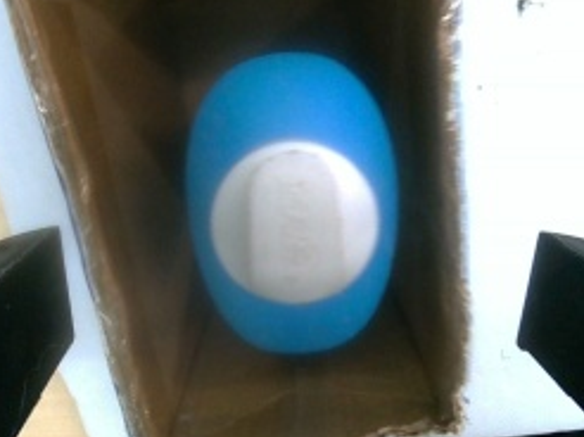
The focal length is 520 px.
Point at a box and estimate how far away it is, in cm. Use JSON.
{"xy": [136, 22], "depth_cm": 20.7}
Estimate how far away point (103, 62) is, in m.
0.162
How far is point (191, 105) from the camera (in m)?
0.276
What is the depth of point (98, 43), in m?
0.160
